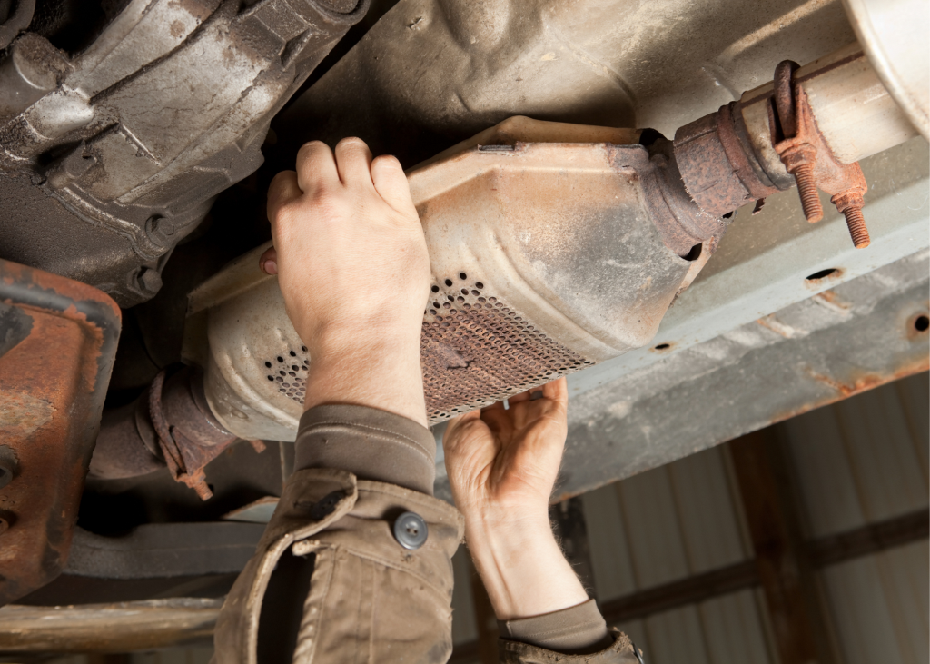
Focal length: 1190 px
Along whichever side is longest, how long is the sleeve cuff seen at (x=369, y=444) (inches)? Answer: 3.4 inches
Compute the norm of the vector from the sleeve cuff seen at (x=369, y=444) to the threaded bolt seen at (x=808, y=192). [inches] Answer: 12.5 inches
